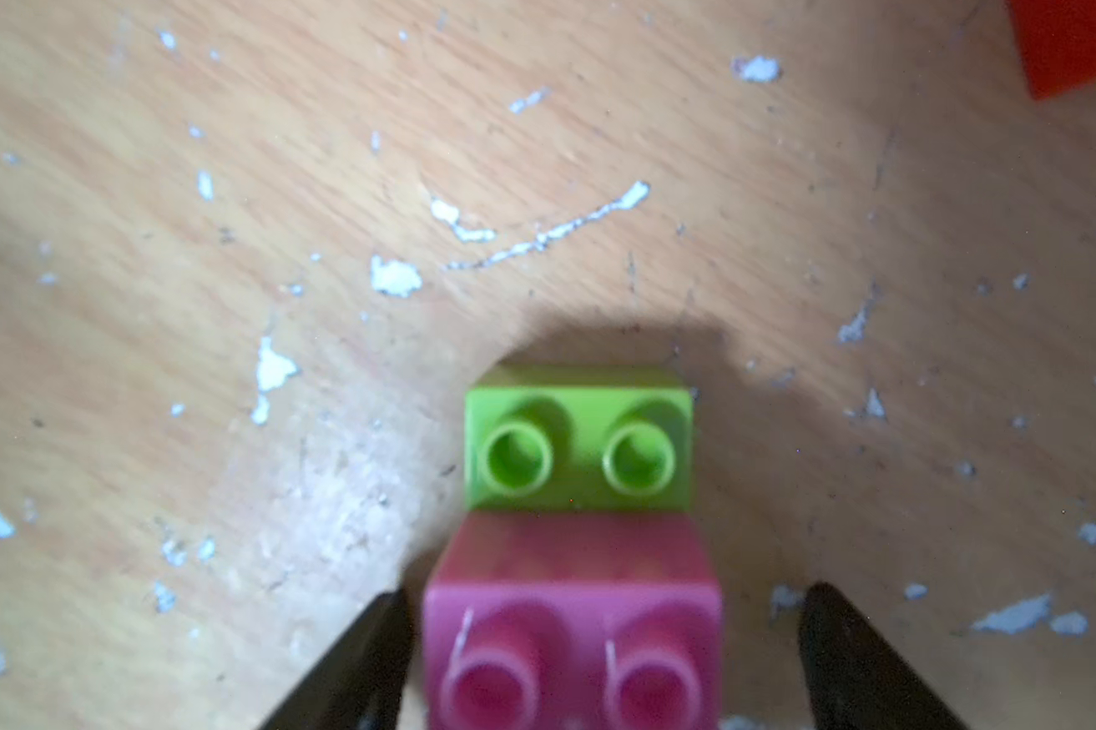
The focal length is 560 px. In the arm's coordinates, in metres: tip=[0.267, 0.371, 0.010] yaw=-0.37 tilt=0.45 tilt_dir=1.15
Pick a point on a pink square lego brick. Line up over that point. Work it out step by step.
Pink square lego brick: at (573, 605)
Going straight down, the gripper lands at: (591, 620)
Gap right in the picture ≈ -0.003 m
Gap up in the picture ≈ 0.016 m
Picture right, in the arm's axes = (cos(yaw), sin(yaw)) = (cos(-0.37), sin(-0.37)) = (0.932, -0.362)
Picture up, in the arm's axes = (-sin(yaw), cos(yaw)) = (0.362, 0.932)
Move = gap right * picture right + gap up * picture up = -0.003 * (0.932, -0.362) + 0.016 * (0.362, 0.932) = (0.003, 0.016) m
Target = tip + move = (0.267, 0.371) + (0.003, 0.016) = (0.270, 0.387) m
Distance to move = sqrt(0.003^2 + 0.016^2) = 0.016 m
Lined up already (within 0.02 m)? 0.016 < 0.02, so yes
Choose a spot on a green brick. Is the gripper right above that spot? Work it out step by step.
Green brick: at (578, 438)
Going straight down, the gripper lands at: (591, 620)
Gap right in the picture ≈ -0.003 m
Gap up in the picture ≈ 0.032 m
Picture right, in the arm's axes = (cos(yaw), sin(yaw)) = (cos(-0.37), sin(-0.37)) = (0.932, -0.362)
Picture up, in the arm's axes = (-sin(yaw), cos(yaw)) = (0.362, 0.932)
Move = gap right * picture right + gap up * picture up = -0.003 * (0.932, -0.362) + 0.032 * (0.362, 0.932) = (0.009, 0.031) m
Target = tip + move = (0.267, 0.371) + (0.009, 0.031) = (0.276, 0.402) m
Distance to move = sqrt(0.009^2 + 0.031^2) = 0.032 m
Lined up (within 0.02 m)? 0.032 >= 0.02, so no
